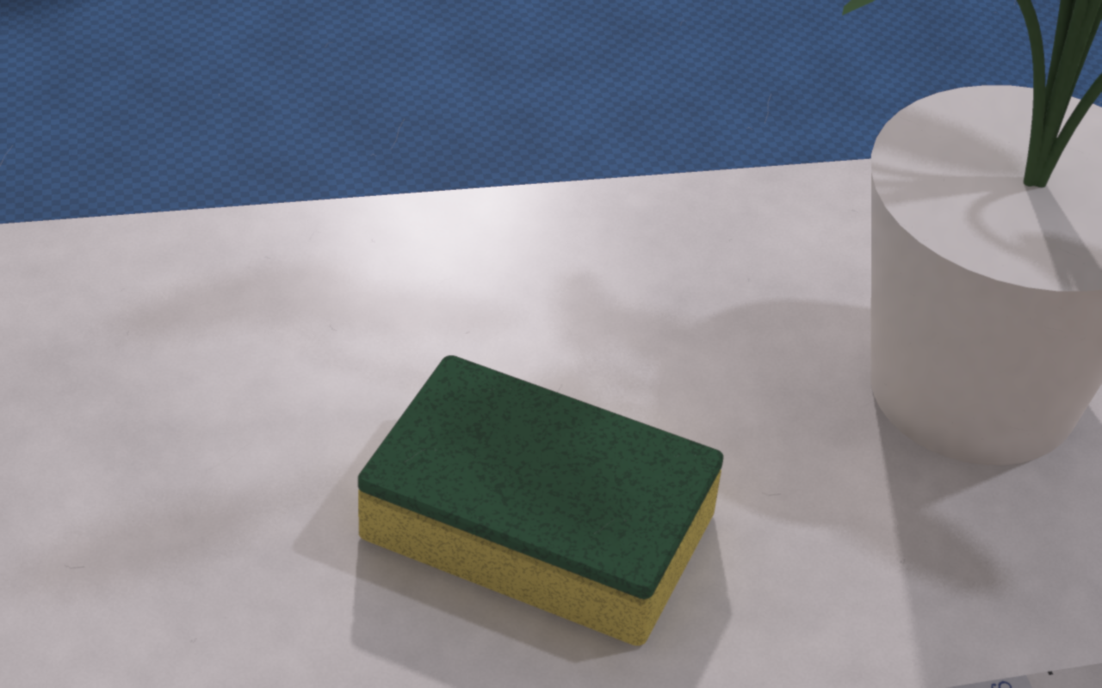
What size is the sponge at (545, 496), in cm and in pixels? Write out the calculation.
Physical size ≈ 11.0 cm
Edges: (388, 435), (692, 554)
Size in the image = √((692 - 388)² + (554 - 435)²) = 326 px
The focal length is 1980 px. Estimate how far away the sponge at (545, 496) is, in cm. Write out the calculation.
Depth = focal length · physical size / size in the image = 1980 · 11.0 / 326 = 66.8 cm
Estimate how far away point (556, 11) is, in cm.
205.6
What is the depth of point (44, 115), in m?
1.882
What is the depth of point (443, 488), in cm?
65.3
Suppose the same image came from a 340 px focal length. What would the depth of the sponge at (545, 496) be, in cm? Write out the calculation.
Depth = focal length · physical size / size in the image = 340 · 11.0 / 326 = 11.5 cm
